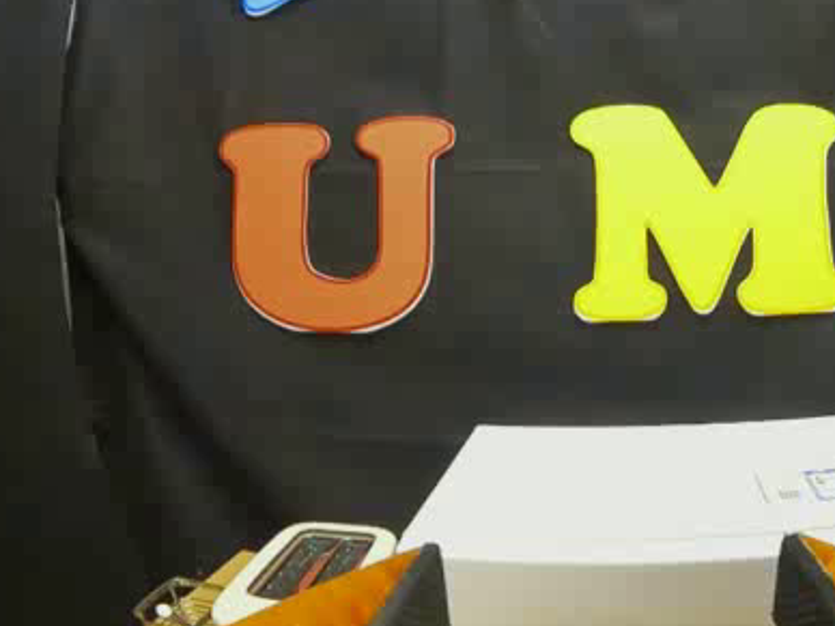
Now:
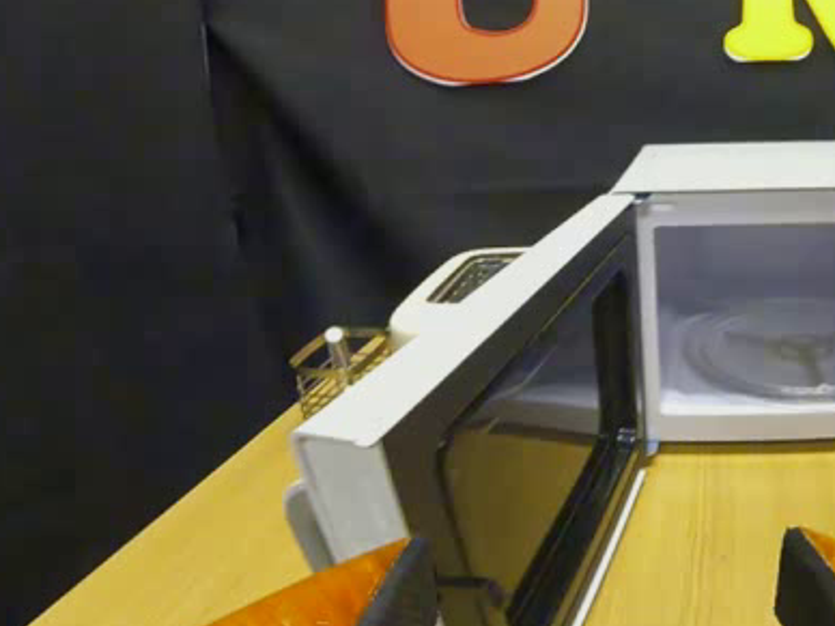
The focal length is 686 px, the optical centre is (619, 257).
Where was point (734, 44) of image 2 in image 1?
[584, 303]
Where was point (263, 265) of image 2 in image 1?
[127, 480]
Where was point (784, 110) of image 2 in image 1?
[636, 373]
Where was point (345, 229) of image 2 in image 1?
[204, 459]
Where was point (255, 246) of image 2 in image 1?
[116, 461]
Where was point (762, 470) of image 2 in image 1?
out of view
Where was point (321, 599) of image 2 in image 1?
on the gripper
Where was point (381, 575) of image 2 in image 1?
on the gripper
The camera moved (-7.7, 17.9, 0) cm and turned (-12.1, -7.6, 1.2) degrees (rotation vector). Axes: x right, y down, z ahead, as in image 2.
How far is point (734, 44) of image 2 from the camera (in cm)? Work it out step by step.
In image 1: (584, 303)
Lens distortion: too large to triangulate
Estimated depth ≈ 79.0 cm
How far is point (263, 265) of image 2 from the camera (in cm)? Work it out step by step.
In image 1: (127, 480)
Lens distortion: too large to triangulate
Estimated depth ≈ 85.3 cm
